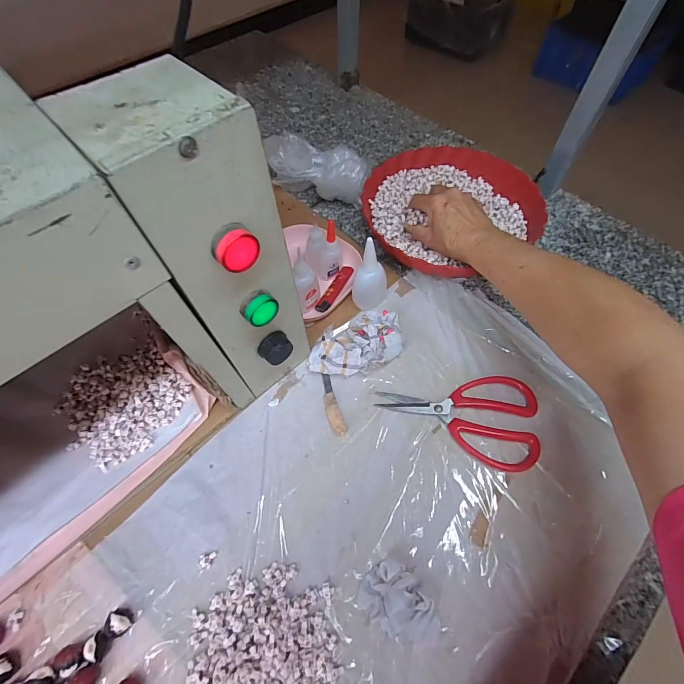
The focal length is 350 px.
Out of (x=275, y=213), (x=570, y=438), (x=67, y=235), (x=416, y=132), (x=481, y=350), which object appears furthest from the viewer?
(x=416, y=132)

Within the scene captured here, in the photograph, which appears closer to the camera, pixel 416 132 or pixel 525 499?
pixel 525 499

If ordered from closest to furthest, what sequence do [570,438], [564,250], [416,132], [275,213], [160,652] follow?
1. [275,213]
2. [160,652]
3. [570,438]
4. [564,250]
5. [416,132]

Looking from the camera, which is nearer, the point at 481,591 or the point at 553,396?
the point at 481,591

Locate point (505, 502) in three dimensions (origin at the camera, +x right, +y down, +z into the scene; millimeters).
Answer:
(155, 153, 336)

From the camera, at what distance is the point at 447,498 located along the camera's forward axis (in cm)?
34.1

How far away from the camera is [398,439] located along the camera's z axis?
1.217 feet

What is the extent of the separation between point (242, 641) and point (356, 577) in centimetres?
10.2

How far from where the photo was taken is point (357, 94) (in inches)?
29.11

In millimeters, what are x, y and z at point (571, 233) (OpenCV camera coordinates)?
(338, -160, 522)

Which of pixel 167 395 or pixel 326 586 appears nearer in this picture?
pixel 326 586

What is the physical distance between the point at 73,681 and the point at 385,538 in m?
0.27

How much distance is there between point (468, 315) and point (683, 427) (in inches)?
10.56

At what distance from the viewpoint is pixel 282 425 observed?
0.39 metres

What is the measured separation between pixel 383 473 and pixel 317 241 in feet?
0.93

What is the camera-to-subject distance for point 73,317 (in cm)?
19.0

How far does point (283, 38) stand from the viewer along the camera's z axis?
0.88 metres

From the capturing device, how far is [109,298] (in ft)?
0.65

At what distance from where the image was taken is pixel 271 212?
238 millimetres

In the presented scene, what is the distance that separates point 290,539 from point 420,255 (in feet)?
1.19

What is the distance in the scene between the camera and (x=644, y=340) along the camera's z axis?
9.30 inches

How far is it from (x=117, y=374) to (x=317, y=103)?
657mm

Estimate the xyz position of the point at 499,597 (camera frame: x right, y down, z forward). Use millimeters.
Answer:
(134, 218, 302)
